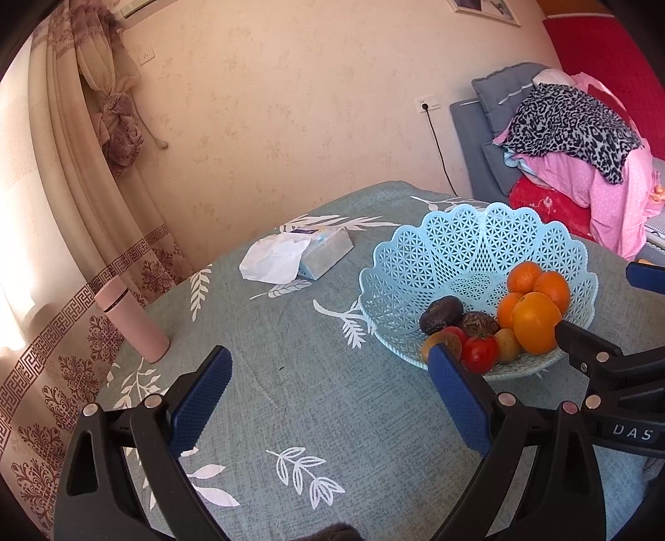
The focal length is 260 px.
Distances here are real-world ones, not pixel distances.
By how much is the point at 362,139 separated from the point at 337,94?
10.63 inches

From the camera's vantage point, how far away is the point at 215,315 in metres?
0.401

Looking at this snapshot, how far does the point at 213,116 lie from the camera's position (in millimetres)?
924

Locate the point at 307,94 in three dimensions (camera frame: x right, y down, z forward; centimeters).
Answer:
(-10.7, -86.1, 100.4)

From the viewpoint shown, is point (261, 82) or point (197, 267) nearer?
point (261, 82)

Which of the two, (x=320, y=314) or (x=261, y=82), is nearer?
(x=320, y=314)

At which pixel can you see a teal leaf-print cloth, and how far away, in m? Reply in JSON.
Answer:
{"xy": [315, 400], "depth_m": 0.208}

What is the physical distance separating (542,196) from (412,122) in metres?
0.820

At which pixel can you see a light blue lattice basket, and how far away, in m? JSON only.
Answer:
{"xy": [439, 249], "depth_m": 0.275}

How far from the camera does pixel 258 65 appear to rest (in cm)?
87.6

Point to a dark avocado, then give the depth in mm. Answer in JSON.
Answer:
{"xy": [442, 313], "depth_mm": 194}

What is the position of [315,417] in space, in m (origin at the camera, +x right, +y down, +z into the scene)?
(-0.012, 0.121, 0.193)

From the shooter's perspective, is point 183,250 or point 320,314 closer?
point 320,314

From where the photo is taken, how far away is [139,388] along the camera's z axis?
0.297 m

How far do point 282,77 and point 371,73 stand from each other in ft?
1.538

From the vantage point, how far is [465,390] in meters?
0.072

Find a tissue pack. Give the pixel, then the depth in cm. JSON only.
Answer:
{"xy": [300, 255], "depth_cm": 34.4}

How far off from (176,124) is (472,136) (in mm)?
1599

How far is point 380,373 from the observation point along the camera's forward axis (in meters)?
0.207

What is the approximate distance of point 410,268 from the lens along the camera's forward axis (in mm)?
270

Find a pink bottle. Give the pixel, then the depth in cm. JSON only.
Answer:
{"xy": [132, 320], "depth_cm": 32.8}

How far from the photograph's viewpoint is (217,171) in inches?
40.65
